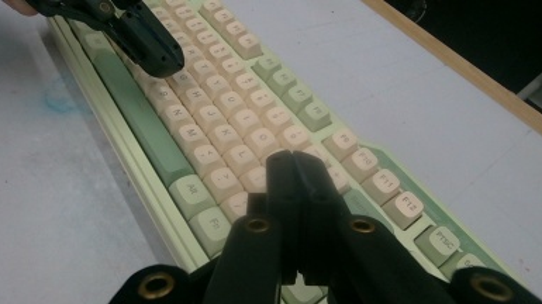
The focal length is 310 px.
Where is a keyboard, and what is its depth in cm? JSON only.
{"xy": [196, 124], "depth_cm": 20.1}
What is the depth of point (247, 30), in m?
0.253
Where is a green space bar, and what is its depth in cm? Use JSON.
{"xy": [171, 165], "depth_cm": 17.2}
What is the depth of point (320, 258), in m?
0.081
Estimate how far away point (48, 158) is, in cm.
18.8
